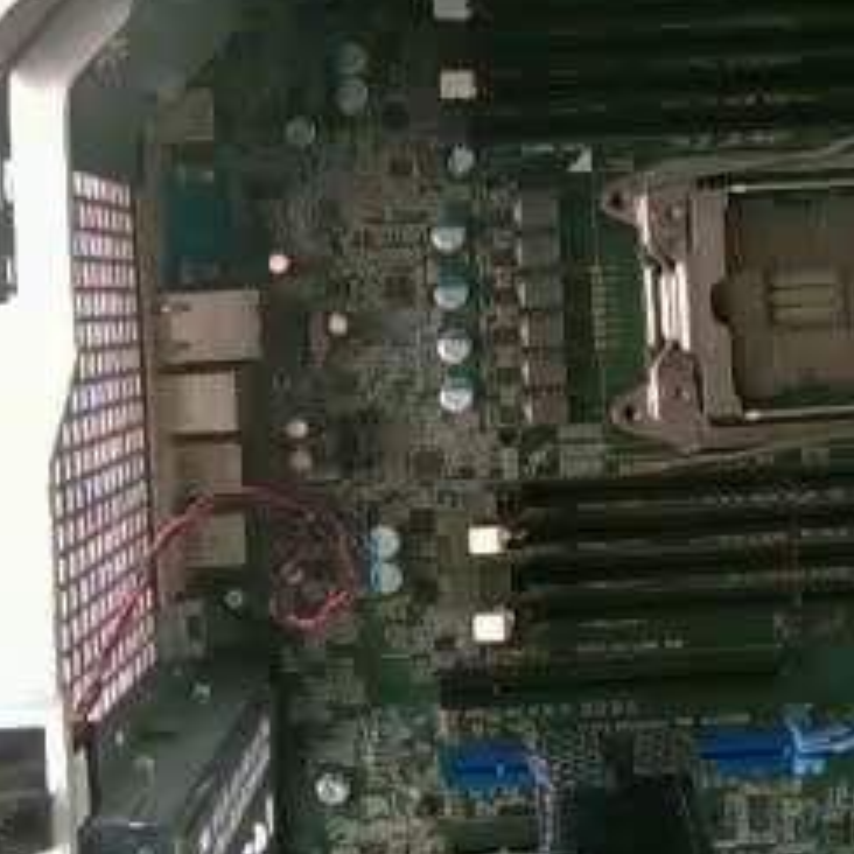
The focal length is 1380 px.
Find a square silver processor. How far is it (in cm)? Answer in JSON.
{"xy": [803, 271], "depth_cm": 36.0}
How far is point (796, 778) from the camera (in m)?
0.360
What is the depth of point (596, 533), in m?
0.358
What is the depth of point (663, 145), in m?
0.363
